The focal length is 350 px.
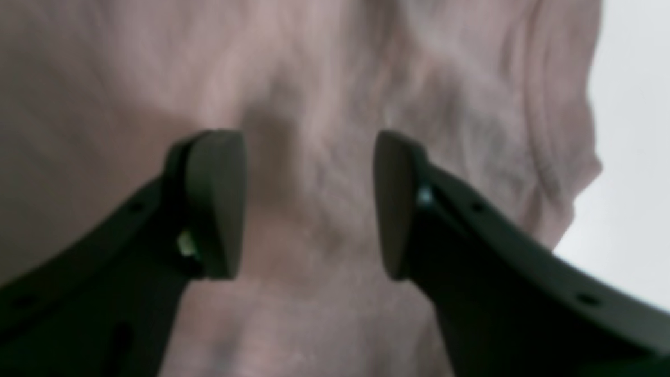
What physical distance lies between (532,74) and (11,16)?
0.292 meters

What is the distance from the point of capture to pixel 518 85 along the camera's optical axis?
189mm

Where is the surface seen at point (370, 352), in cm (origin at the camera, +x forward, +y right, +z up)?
(19.4, 1.9, -8.8)

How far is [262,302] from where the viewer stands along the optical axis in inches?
7.67

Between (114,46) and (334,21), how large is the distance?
0.411 feet

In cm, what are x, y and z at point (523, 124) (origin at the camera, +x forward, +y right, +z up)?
(18.9, 9.7, 3.4)

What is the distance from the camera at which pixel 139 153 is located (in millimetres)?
191

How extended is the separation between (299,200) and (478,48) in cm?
12.4

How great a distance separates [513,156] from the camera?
190 millimetres

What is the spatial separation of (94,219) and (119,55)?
0.094 metres

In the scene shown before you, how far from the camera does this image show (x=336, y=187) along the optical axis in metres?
0.187

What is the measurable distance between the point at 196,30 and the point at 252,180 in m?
0.090

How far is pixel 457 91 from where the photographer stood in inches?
7.23

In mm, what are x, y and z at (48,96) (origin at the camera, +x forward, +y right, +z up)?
(187, -165, 53)

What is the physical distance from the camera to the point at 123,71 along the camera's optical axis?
0.616 ft

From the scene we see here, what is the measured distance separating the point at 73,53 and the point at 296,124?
0.445ft

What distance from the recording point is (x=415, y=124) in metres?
0.188

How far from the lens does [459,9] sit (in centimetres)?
18.8
